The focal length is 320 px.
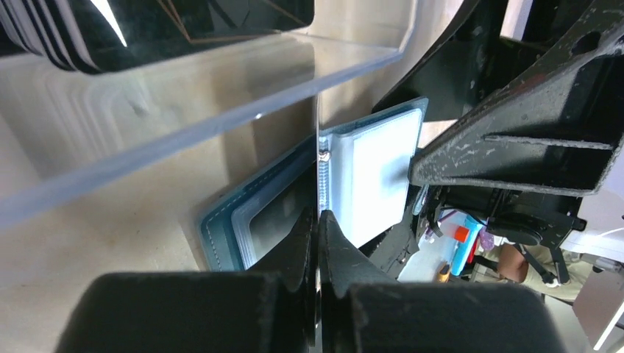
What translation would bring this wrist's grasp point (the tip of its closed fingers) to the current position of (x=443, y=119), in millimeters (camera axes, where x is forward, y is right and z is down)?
(64, 85, -58)

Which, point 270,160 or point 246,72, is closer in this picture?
point 246,72

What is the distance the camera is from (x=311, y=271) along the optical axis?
0.08m

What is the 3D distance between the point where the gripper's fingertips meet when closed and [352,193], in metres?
0.05

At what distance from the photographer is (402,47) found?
0.690ft

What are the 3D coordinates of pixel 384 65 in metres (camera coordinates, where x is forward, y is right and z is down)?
(0.196, 0.042, -0.069)

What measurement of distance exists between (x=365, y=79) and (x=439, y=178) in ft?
0.24

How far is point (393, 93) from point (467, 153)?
6.8 centimetres

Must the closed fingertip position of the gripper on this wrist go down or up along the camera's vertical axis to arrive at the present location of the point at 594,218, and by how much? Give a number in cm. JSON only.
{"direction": "down", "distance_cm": 2.4}

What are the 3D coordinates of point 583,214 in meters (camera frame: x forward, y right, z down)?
(0.329, 0.279, 0.040)

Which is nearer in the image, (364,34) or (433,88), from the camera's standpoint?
(364,34)

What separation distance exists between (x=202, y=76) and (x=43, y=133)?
0.149 ft

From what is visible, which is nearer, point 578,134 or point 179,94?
point 179,94

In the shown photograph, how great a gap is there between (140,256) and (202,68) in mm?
67

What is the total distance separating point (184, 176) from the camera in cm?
11.1

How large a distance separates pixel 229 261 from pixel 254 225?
1.8 cm

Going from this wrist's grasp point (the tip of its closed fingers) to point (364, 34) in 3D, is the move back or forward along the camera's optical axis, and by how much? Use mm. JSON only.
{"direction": "forward", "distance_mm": 20}

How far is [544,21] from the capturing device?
0.569ft

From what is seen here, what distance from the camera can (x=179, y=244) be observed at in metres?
0.12

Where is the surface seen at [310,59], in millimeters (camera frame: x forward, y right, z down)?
(140, -3, -51)

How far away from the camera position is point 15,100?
0.07 metres

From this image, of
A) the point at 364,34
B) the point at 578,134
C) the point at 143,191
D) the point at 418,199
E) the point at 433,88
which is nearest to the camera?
the point at 143,191

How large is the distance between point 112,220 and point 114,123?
30mm

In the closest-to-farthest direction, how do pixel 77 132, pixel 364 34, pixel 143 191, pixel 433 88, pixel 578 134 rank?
pixel 77 132
pixel 143 191
pixel 578 134
pixel 364 34
pixel 433 88

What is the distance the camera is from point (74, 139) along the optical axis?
8.0 cm

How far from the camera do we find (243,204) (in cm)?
13.0

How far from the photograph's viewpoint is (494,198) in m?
0.39
